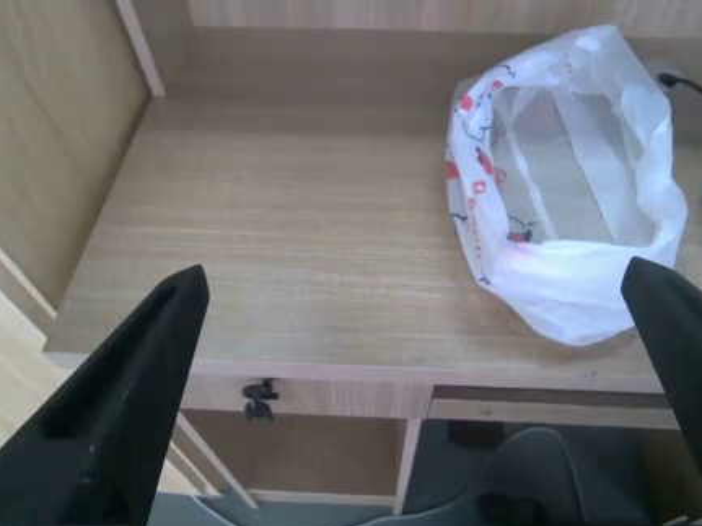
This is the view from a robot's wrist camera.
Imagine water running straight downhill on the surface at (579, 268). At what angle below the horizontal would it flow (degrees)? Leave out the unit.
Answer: 73
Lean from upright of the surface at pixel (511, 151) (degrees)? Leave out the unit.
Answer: 86
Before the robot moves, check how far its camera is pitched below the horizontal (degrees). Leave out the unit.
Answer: 52
